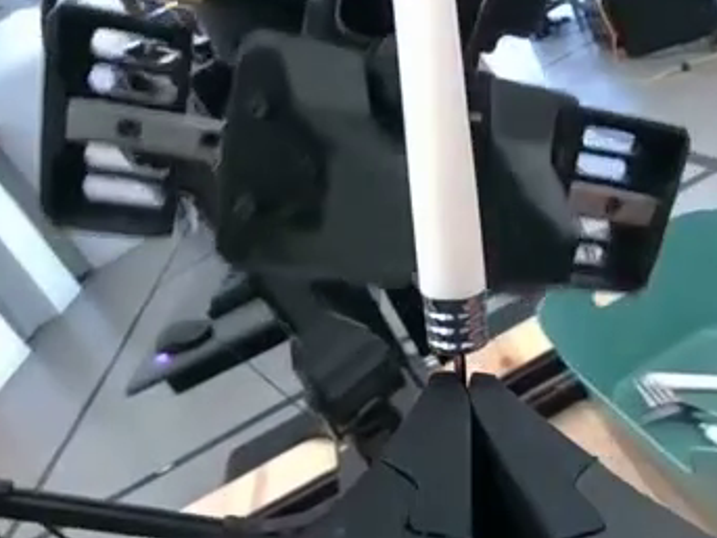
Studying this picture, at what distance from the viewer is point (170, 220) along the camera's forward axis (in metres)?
0.197

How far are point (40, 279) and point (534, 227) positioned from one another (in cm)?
595.4

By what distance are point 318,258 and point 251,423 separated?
2.781 m

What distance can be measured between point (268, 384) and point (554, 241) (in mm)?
3013

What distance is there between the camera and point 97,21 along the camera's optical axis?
175 mm

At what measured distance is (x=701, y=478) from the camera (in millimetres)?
376

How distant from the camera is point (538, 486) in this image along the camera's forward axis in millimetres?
68

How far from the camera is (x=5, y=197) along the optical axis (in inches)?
217.09

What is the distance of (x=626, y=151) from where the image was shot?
8.54 inches

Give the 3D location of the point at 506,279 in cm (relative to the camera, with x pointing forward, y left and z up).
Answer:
(14.7, -3.3, -0.2)

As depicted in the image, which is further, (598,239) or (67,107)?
(598,239)

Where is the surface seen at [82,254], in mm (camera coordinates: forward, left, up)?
(5939, 2329, 121)

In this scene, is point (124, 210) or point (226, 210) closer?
point (226, 210)

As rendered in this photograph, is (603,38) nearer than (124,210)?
No

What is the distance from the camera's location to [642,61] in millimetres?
4208

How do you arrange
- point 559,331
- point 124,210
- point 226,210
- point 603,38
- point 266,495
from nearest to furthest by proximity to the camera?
point 226,210, point 124,210, point 559,331, point 266,495, point 603,38

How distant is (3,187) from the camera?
5.569 meters

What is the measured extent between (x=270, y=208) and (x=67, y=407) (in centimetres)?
425.2

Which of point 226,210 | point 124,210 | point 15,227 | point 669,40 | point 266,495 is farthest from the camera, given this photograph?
point 15,227

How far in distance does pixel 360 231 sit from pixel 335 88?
0.120 feet

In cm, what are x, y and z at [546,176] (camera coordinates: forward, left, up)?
(15.9, -4.5, 2.2)

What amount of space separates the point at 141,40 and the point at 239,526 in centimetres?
54.7

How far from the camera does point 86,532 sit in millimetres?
643
